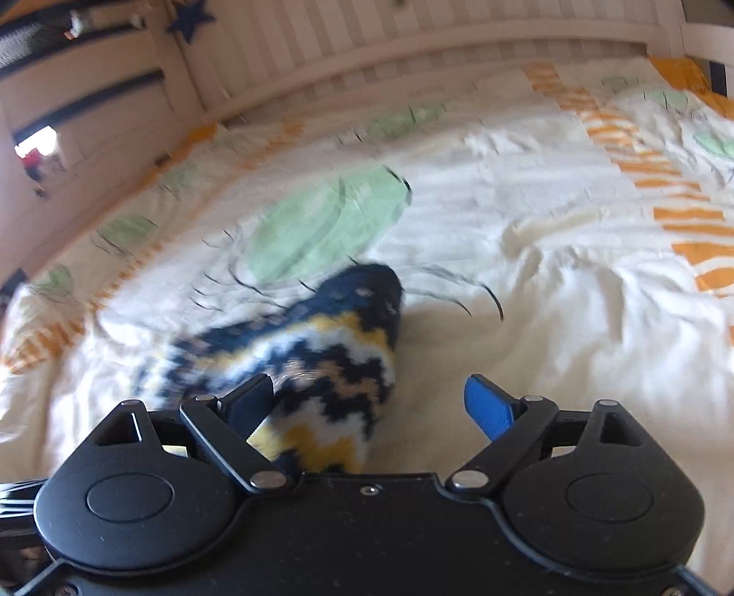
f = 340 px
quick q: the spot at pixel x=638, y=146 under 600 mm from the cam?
Yes.
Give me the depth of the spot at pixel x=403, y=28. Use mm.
It's roughly 822 mm from the lens.
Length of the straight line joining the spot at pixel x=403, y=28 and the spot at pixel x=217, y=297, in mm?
It comes to 1021 mm.
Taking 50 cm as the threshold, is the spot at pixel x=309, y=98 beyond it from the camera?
Yes.
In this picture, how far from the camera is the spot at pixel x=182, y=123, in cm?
Around 106.9 cm.
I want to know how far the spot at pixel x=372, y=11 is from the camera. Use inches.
Roughly 31.4 in from the viewpoint.
